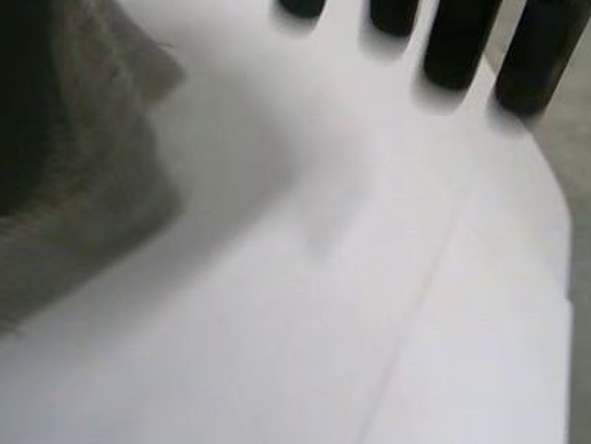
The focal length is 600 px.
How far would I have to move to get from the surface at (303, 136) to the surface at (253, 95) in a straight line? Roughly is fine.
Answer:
3 centimeters
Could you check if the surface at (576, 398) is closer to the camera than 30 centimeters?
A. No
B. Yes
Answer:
A.
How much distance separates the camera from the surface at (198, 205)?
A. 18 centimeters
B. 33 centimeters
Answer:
A.
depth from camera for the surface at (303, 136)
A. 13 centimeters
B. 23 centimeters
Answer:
B.
